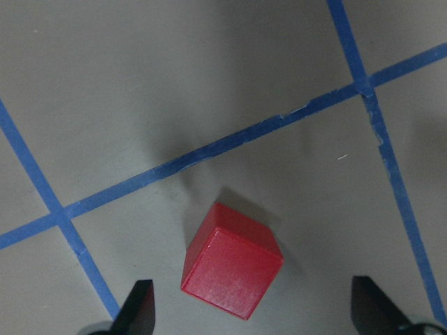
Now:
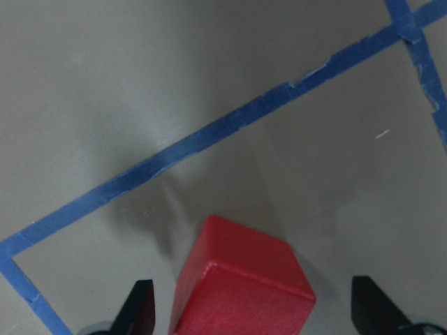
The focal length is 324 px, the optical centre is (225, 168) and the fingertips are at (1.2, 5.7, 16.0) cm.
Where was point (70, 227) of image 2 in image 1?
[116, 201]
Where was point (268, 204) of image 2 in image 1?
[258, 198]
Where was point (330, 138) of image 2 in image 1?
[305, 156]
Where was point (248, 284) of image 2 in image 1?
[240, 245]
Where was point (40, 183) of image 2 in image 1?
[99, 167]
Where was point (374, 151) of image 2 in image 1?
[335, 169]
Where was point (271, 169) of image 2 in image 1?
[262, 173]
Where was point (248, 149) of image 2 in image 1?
[247, 158]
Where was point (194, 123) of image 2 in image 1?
[212, 136]
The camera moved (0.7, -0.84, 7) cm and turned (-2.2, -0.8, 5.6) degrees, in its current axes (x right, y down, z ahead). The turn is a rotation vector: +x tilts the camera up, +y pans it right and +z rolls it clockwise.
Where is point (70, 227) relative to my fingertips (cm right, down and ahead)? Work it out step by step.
Match in image 1: (116, 201)
Lens distortion: small
Corrected for the turn = (116, 201) rotated by (2.2, 0.8, -5.6) degrees = (125, 199)
Parallax in x = 125 - 70 = 55 px
Pixels from centre = 125 - 225 = -100 px
Depth = (focal length * move right - pixels from centre * move ahead) / parallax = (324 * 0.7 - (-100) * 7) / 55 = (226.8 - (-700)) / 55 = 926.8 / 55 = 16.9 cm
Right of the camera = (x - centre x) * depth / focal length = (70 - 225) * 16.9 / 324 = -8.1 cm
Down from the camera = (y - centre y) * depth / focal length = (227 - 168) * 16.9 / 324 = 3.1 cm
From the fingertips = (right, down, depth) - fingertips = (-8.1, 3.1, 16.9) - (1.2, 5.7, 16.0) = (-9.3, -2.6, 0.9) cm
If I closed now, would that point be between the fingertips? no
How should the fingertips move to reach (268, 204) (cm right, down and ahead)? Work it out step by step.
Match in image 1: (258, 198)
Lens distortion: small
Corrected for the turn = (258, 198) rotated by (2.2, 0.8, -5.6) degrees = (265, 182)
Parallax in y = 182 - 204 = -22 px
Pixels from centre = 182 - 168 = 14 px
Depth = (focal length * move down - pixels from centre * move ahead) / parallax = (324 * (-0.84) - 14 * 7) / (-22) = (-272.16 - 98) / (-22) = -370.16 / (-22) = 16.8 cm
Right of the camera = (x - centre x) * depth / focal length = (268 - 225) * 16.8 / 324 = 2.2 cm
Down from the camera = (y - centre y) * depth / focal length = (204 - 168) * 16.8 / 324 = 1.9 cm
From the fingertips = (right, down, depth) - fingertips = (2.2, 1.9, 16.8) - (1.2, 5.7, 16.0) = (1.0, -3.8, 0.8) cm
If I closed now, would that point be between the fingertips? no
